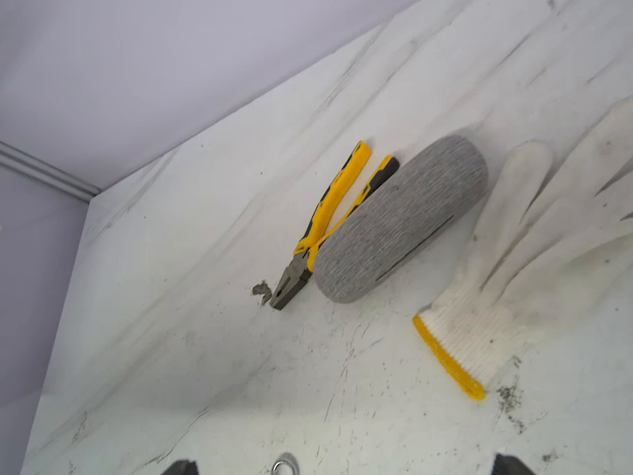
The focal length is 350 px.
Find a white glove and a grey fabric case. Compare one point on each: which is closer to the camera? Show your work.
White glove: at (554, 242), depth ≈ 22.7 cm
Grey fabric case: at (437, 185), depth ≈ 25.6 cm
Compare the depths: 22.7 < 25.6
Closer: white glove
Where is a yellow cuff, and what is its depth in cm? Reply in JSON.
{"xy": [472, 386], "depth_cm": 22.9}
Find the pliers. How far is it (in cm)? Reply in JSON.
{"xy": [296, 275], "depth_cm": 33.6}
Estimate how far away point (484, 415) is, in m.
0.231
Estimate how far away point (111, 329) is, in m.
0.536
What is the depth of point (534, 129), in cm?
26.5
